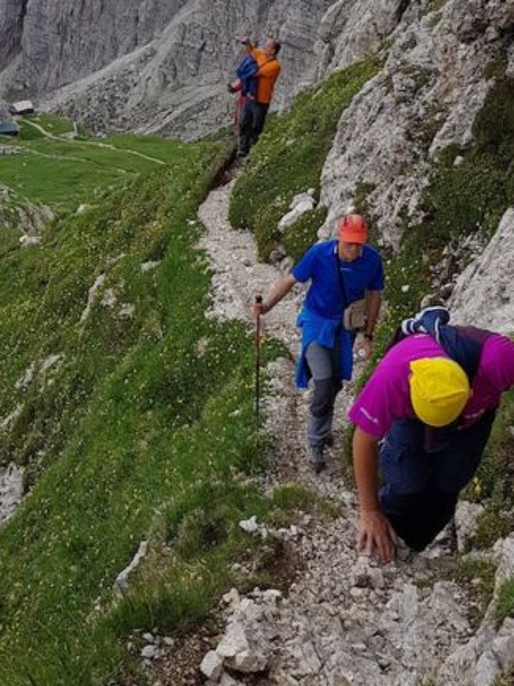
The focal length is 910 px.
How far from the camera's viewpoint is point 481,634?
1147 cm

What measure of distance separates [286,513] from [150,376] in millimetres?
9678

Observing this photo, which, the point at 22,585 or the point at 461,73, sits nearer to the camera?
the point at 22,585

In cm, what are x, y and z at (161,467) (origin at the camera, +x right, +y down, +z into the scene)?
(-216, 268, 2084)

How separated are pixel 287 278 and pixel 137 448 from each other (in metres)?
7.34

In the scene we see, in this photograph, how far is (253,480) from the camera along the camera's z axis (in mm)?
17638

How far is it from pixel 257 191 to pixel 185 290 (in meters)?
6.20

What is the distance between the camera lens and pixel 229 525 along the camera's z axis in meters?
16.3

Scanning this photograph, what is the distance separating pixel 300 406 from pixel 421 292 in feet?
15.8

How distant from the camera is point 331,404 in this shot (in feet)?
57.6

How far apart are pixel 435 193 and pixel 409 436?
1285cm

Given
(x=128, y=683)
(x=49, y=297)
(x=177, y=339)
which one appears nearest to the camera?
(x=128, y=683)

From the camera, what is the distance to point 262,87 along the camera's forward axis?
34218mm

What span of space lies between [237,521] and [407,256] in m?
10.1

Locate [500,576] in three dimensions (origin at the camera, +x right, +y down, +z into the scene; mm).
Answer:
(2980, 2824, 12607)

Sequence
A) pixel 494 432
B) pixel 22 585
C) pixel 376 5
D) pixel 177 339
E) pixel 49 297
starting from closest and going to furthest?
pixel 494 432 → pixel 22 585 → pixel 177 339 → pixel 49 297 → pixel 376 5

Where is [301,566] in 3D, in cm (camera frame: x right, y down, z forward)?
(63, 340, 1525)

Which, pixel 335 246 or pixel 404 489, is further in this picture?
pixel 335 246

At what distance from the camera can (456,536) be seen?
14.9 meters

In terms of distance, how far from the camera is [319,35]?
220 ft

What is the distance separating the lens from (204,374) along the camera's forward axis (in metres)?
23.9

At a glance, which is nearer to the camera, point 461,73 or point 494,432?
point 494,432

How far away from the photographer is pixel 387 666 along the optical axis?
1348 cm
